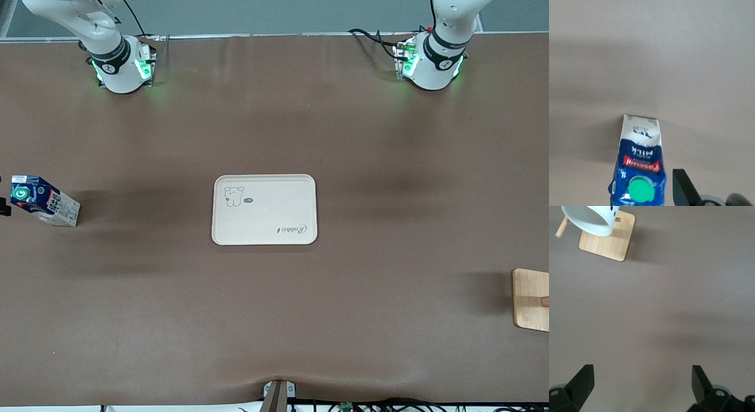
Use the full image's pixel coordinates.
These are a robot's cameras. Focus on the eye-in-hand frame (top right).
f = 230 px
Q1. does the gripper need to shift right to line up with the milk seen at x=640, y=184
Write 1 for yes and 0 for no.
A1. 1

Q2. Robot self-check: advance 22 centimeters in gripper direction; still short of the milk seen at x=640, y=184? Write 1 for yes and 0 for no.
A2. 0

